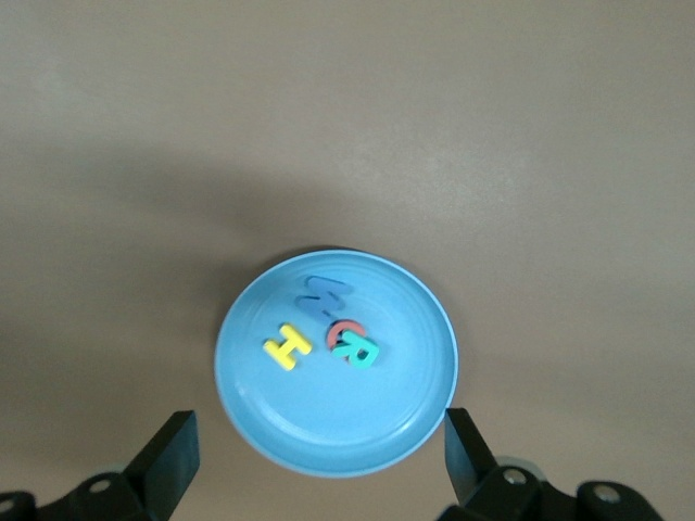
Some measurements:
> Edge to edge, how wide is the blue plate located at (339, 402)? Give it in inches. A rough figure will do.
about 8 inches
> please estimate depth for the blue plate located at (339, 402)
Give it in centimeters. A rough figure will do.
about 37 centimeters
